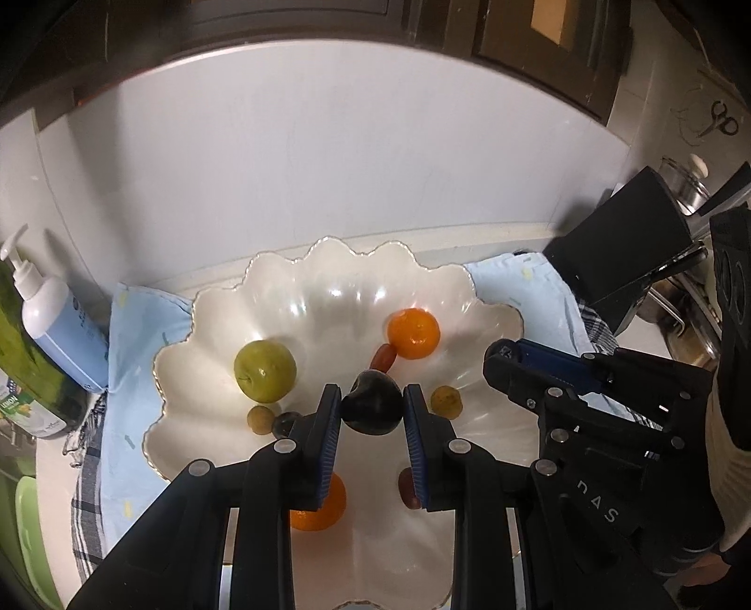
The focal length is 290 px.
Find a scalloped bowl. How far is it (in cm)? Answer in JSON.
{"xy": [328, 277], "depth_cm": 25.7}
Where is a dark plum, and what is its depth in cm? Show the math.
Pixel: (371, 402)
Edge pixels: (357, 432), (392, 379)
Size in pixels = sqrt((392 - 357)**2 + (432 - 379)**2) = 64 px
Real size ~ 2.7 cm
Depth = focal length * real size / size in pixels = 290 * 2.7 / 64 = 12.2 cm
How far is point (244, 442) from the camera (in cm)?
18.6
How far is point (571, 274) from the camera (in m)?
0.340
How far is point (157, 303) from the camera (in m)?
0.211
